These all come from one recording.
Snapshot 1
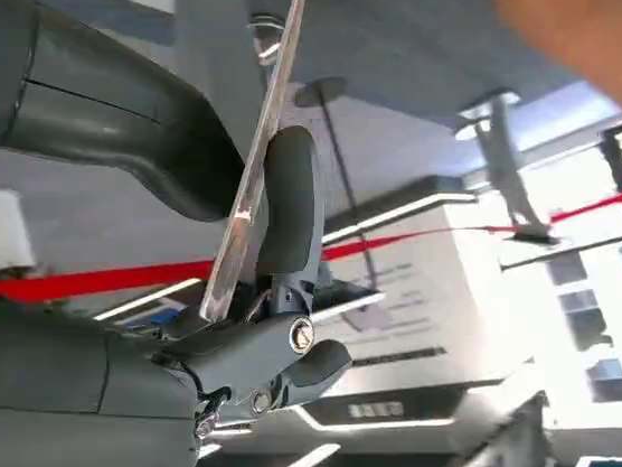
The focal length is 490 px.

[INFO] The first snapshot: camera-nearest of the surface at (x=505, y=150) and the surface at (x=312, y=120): the surface at (x=312, y=120)
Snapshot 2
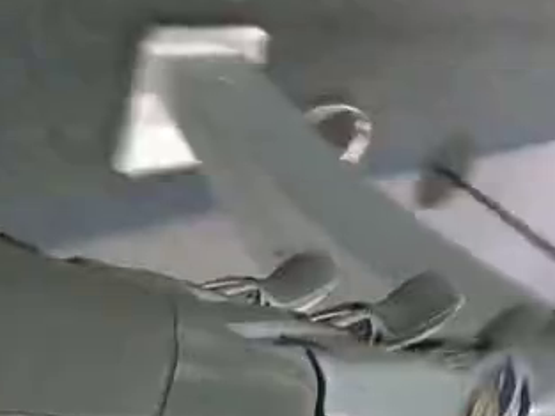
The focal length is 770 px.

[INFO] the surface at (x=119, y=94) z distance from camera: 1.5 m
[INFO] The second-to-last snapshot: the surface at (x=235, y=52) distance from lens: 1.3 m
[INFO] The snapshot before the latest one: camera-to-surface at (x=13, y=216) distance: 2.3 m
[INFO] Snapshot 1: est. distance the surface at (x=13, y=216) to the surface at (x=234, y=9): 1.7 m
